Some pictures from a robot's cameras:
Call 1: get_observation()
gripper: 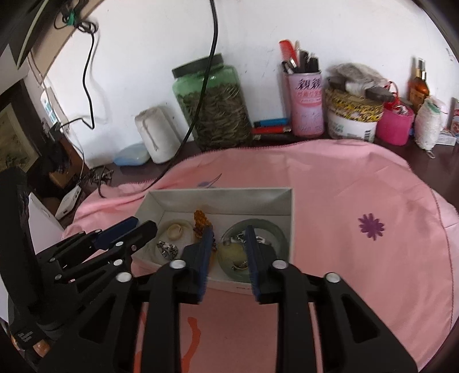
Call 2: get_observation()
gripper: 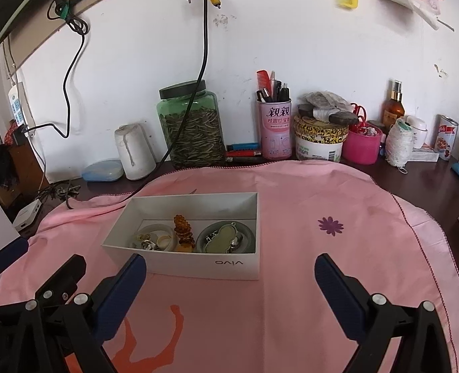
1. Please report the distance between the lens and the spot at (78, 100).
0.377 metres
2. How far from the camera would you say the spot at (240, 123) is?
0.419 metres
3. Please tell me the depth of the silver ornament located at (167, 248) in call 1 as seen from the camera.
0.188 metres
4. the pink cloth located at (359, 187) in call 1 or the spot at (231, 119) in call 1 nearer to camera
the pink cloth located at (359, 187) in call 1
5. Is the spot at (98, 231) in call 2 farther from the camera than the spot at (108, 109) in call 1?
no
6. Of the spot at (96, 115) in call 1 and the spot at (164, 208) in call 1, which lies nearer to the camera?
the spot at (164, 208) in call 1
